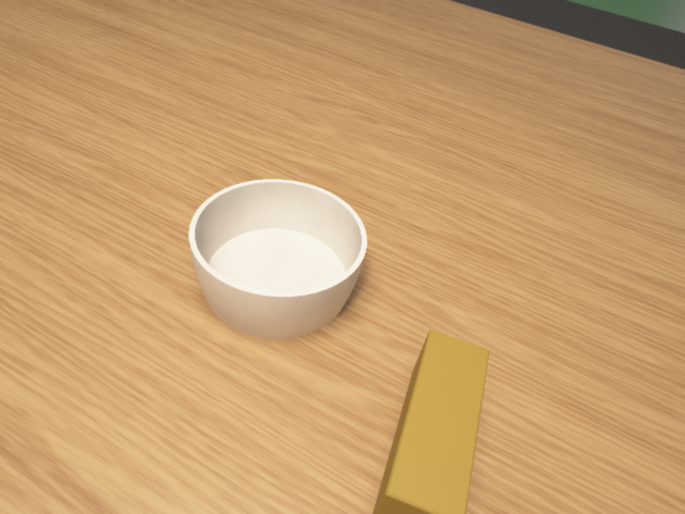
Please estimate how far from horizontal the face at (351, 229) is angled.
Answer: 87 degrees.
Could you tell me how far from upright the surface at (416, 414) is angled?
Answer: 90 degrees.
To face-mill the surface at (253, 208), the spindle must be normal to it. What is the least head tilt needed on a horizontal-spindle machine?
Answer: 6 degrees.
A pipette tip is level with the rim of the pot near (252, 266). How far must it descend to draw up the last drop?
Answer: 0.036 m.
